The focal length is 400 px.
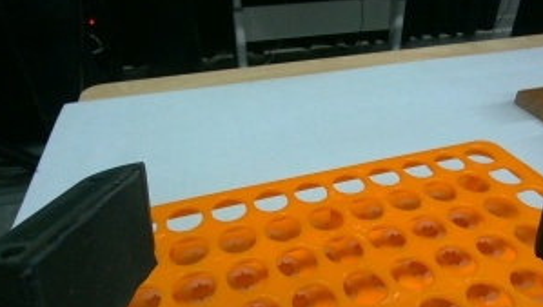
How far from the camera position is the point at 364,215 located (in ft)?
0.68

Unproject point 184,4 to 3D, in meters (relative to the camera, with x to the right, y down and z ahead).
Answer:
(-0.344, -0.594, 1.626)

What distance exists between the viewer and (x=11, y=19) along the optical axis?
1.25 meters

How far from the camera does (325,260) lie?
0.572 feet

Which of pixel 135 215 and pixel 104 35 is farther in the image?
pixel 104 35

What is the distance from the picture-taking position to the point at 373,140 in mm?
350

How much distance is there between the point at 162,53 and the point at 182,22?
0.762ft

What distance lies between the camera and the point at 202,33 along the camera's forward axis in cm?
220.1

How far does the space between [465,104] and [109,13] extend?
191.9cm

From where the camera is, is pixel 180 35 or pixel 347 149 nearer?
pixel 347 149

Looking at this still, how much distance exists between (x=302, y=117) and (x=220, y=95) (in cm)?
10.2

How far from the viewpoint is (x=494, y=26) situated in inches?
99.29

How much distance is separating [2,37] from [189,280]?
1.37 meters

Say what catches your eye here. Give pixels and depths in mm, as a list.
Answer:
- orange tube rack (331, 273): 168 mm

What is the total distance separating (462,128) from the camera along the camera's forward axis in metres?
0.36

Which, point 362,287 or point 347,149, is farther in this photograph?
point 347,149

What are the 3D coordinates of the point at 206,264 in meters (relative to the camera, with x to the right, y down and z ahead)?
(-0.029, 0.049, 0.178)

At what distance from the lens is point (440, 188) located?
0.710 ft
